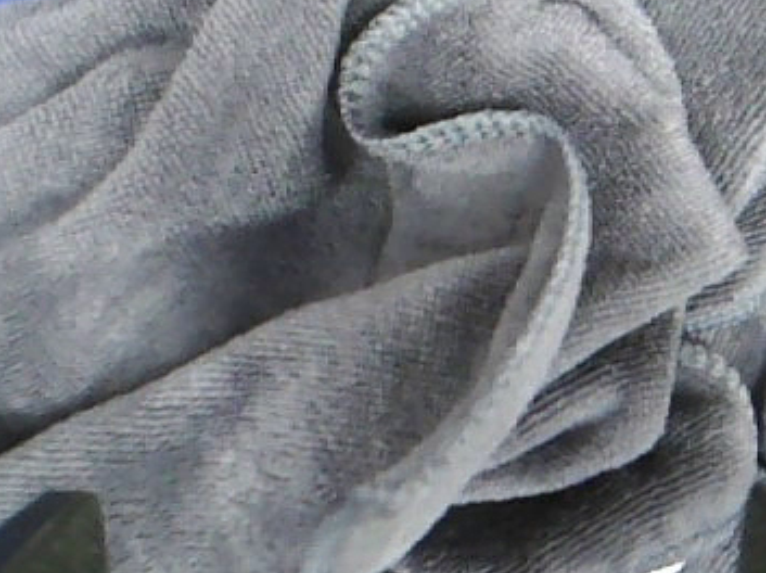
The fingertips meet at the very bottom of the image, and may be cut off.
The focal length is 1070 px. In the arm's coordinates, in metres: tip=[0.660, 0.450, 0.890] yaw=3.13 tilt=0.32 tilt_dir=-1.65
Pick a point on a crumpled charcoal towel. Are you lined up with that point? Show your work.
Crumpled charcoal towel: pixel (383, 289)
Where the gripper would land: (412, 515)
Error right in the picture: about -0.004 m
Error up in the picture: about 0.029 m
Picture right, in the arm's axes = (cos(yaw), sin(yaw)) = (cos(3.13), sin(3.13)) = (-1.000, 0.012)
Picture up, in the arm's axes = (-sin(yaw), cos(yaw)) = (-0.012, -1.000)
Move = error right * picture right + error up * picture up = -0.004 * (-1.000, 0.012) + 0.029 * (-0.012, -1.000) = (0.004, -0.029) m
Goal = tip + move = (0.660, 0.450) + (0.004, -0.029) = (0.664, 0.421) m
Length of the move = sqrt(0.004^2 + (-0.029)^2) = 0.029 m
Lined up (within 0.02 m)? 0.029 >= 0.02, so no
